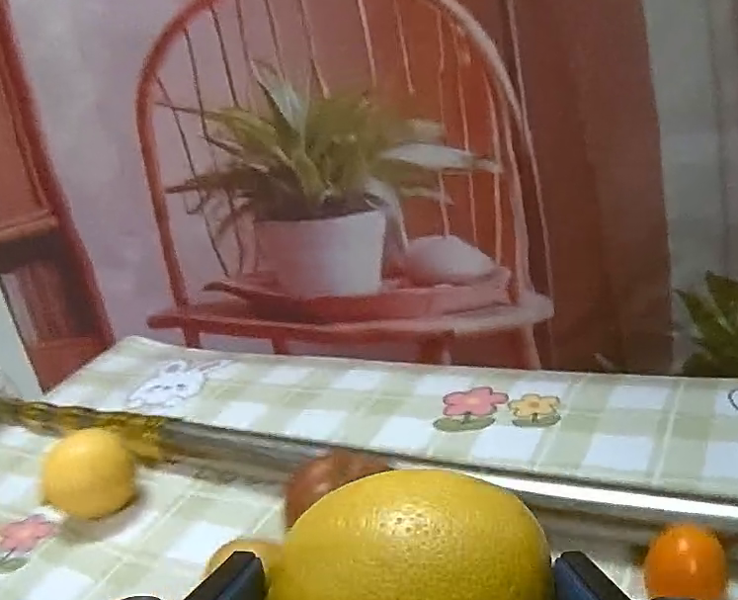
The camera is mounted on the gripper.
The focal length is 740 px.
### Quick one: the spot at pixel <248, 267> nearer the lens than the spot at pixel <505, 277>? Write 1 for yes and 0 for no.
0

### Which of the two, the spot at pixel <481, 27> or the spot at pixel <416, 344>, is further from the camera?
The spot at pixel <416, 344>

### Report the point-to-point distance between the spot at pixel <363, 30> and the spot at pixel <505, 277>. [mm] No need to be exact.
Around 263 millimetres

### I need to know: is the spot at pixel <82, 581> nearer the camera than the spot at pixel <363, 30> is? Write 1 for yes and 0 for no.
1

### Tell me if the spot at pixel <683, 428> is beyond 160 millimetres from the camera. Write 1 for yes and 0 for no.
1

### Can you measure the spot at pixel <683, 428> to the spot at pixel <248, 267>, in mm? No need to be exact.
Around 515 millimetres

